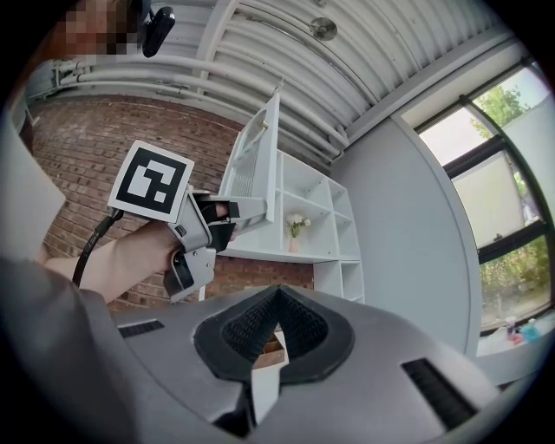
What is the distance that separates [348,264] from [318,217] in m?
0.422

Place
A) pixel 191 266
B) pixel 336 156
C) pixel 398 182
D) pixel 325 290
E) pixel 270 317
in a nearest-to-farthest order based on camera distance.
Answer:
pixel 270 317 < pixel 191 266 < pixel 325 290 < pixel 398 182 < pixel 336 156

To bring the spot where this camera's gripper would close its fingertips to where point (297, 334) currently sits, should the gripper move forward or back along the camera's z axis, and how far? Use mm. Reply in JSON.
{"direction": "back", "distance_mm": 30}

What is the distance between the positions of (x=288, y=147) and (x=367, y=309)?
5.440 feet

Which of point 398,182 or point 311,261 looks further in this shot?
point 398,182

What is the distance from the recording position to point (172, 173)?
9.7 cm

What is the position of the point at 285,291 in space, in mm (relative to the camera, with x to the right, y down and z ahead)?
(5, 56, 97)

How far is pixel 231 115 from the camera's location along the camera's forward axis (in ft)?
3.506

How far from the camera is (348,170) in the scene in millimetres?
1467

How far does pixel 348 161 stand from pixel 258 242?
1.541m

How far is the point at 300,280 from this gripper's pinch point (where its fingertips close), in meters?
0.900

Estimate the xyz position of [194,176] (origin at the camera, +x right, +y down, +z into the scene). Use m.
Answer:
(-0.550, -0.291, 0.743)

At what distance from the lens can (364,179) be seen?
1256 millimetres

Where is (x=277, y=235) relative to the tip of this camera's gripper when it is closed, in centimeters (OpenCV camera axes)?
(-0.3, 1.2, 48.3)

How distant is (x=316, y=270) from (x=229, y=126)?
4.800ft

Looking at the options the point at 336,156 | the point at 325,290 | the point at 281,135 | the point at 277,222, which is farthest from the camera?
the point at 336,156

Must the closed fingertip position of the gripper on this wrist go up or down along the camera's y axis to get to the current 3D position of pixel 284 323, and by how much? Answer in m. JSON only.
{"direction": "down", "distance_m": 0.033}

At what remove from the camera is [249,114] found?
1.047m

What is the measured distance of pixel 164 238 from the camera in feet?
0.373

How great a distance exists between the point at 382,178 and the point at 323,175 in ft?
2.277

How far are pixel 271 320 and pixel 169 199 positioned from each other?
0.137 meters

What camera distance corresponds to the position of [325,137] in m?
1.509

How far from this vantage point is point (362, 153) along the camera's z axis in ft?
4.328

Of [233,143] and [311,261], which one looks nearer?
[311,261]

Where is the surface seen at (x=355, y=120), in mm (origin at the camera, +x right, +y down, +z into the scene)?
(1010, -1331, 1323)

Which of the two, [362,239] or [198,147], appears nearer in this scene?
[198,147]

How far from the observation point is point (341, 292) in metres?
0.670
